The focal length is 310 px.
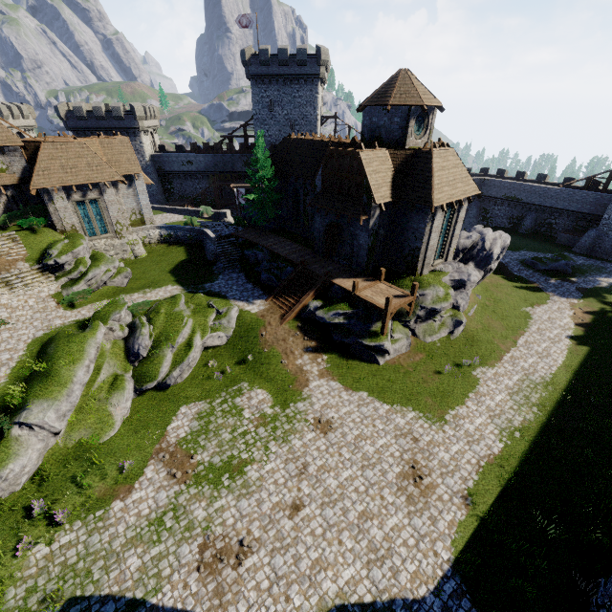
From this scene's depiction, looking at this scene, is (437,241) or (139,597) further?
(437,241)

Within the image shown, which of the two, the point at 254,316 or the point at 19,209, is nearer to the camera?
the point at 254,316

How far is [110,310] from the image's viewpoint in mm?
20906

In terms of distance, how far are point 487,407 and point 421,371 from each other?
14.3ft

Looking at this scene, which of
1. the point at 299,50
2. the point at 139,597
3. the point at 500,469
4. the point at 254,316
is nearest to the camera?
the point at 139,597

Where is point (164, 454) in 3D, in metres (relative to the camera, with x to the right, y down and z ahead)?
(-7.37, 7.77, 15.99)

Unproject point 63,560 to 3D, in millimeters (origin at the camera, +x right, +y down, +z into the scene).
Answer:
(-9754, 10254, 12312)

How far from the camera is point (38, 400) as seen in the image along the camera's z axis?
49.8 feet

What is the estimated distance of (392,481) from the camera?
15.0 metres

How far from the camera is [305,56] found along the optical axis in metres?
40.6

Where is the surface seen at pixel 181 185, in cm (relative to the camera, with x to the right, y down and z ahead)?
(-2179, -2096, 5344)

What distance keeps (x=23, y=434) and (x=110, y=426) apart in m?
3.59

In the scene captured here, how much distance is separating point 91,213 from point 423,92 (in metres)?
30.4

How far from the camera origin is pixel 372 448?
16.5m

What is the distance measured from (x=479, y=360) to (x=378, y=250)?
36.9ft

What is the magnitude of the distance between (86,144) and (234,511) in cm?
3230

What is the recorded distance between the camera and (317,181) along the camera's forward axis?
2533 centimetres

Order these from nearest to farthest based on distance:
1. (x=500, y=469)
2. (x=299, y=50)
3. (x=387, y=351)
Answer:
(x=500, y=469)
(x=387, y=351)
(x=299, y=50)

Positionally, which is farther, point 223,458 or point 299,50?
point 299,50

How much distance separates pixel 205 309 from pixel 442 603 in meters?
20.9

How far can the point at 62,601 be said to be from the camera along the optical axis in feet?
37.1

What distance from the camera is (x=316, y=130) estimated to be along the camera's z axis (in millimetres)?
45844

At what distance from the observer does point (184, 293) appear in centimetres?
2650
